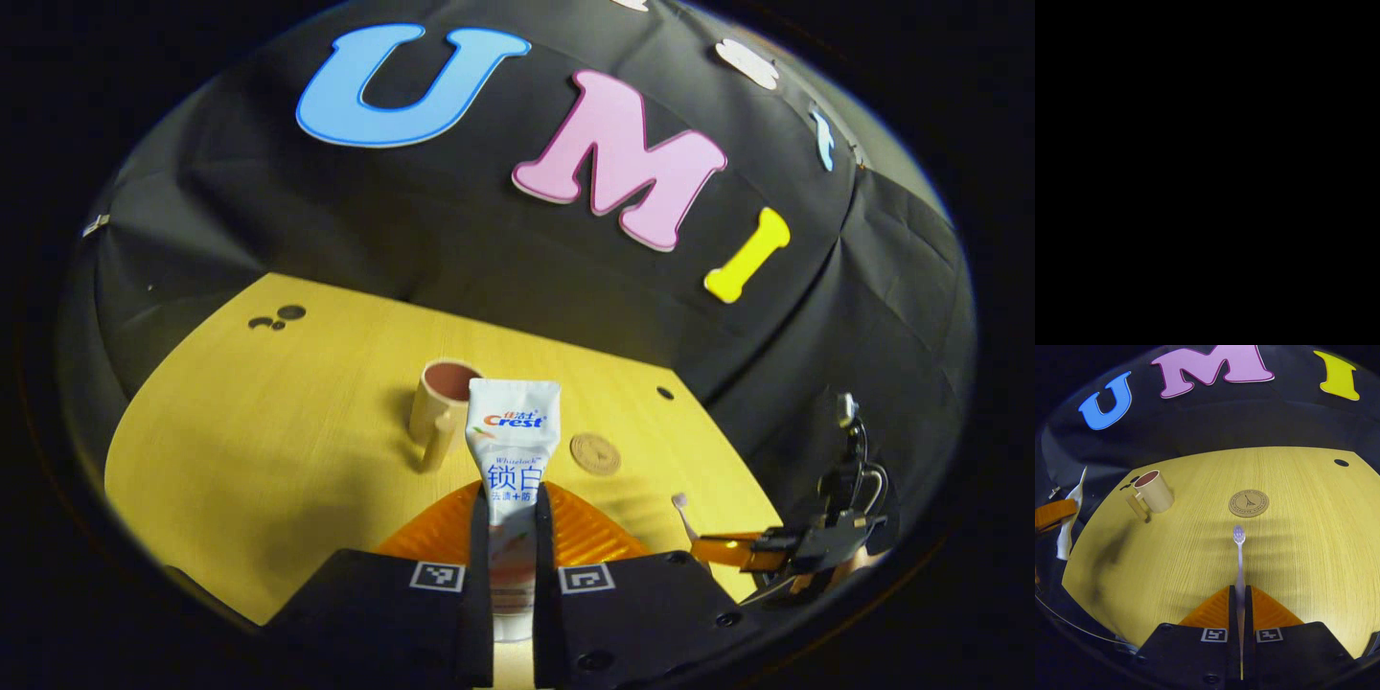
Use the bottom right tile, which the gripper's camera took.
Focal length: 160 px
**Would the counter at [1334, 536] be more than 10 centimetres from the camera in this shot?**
Yes

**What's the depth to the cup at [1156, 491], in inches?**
~13.9 inches

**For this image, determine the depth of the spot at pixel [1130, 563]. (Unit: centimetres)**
~31.0 centimetres

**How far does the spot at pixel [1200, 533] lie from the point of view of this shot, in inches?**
~12.1 inches

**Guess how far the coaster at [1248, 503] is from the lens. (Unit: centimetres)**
~32.6 centimetres

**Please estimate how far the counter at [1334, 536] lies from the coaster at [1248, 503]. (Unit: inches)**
~7.7 inches

